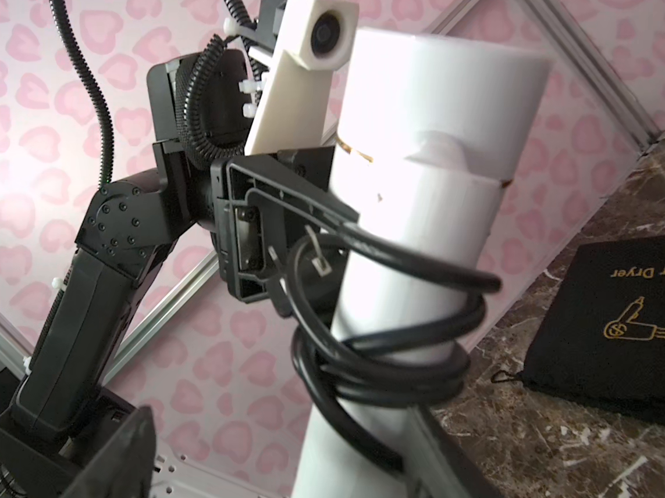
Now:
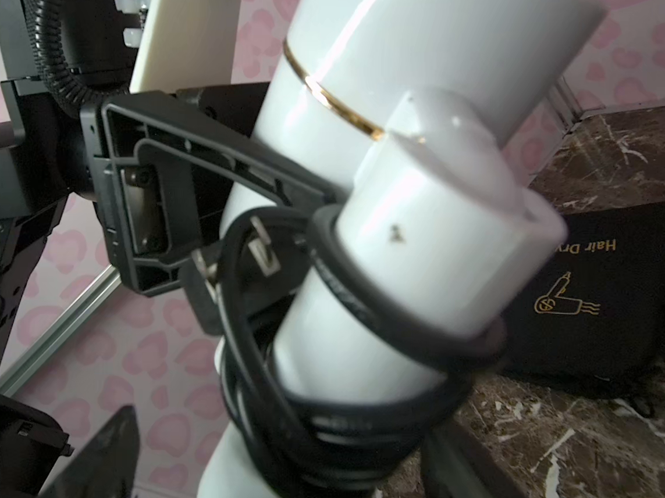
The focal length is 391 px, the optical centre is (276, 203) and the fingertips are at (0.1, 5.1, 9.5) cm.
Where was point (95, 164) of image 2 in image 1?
[218, 203]
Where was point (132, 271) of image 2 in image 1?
[237, 282]
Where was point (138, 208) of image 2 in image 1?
[244, 237]
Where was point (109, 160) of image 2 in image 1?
[228, 201]
